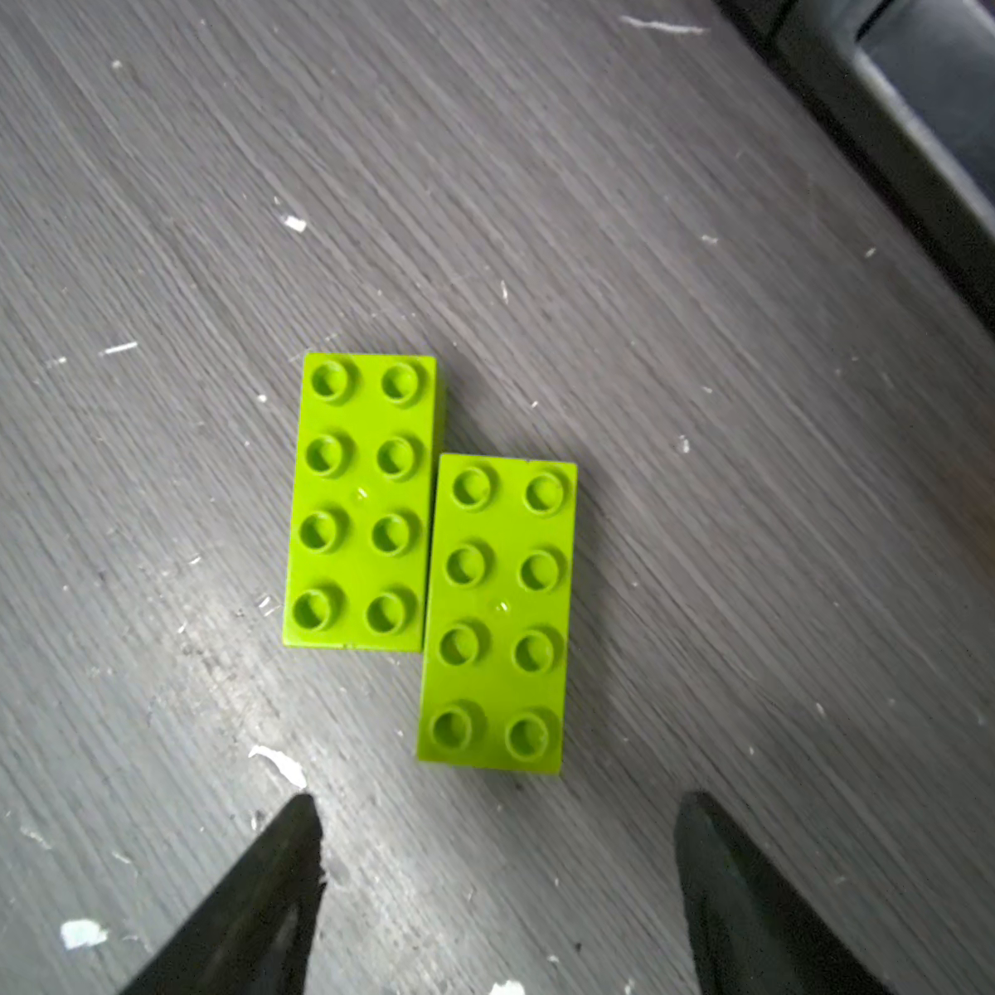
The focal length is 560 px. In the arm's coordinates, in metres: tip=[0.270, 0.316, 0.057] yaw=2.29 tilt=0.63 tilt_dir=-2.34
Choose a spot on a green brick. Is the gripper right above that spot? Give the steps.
Green brick: at (491, 720)
Going straight down, the gripper lands at: (504, 775)
Gap right in the image ≈ -0.003 m
Gap up in the image ≈ 0.010 m
Image right, in the arm's axes = (cos(yaw), sin(yaw)) = (cos(2.29), sin(2.29)) = (-0.659, 0.752)
Image up, in the arm's axes = (-sin(yaw), cos(yaw)) = (-0.752, -0.659)
Move = gap right × image right + gap up × image up = -0.003 × (-0.659, 0.752) + 0.010 × (-0.752, -0.659) = (-0.006, -0.009) m
New position = tip + move = (0.270, 0.316) + (-0.006, -0.009) = (0.264, 0.307) m
Distance to move = √((-0.006)² + (-0.009)²) = 0.011 m
Lined up (within 0.02 m)? 0.011 < 0.02, so yes
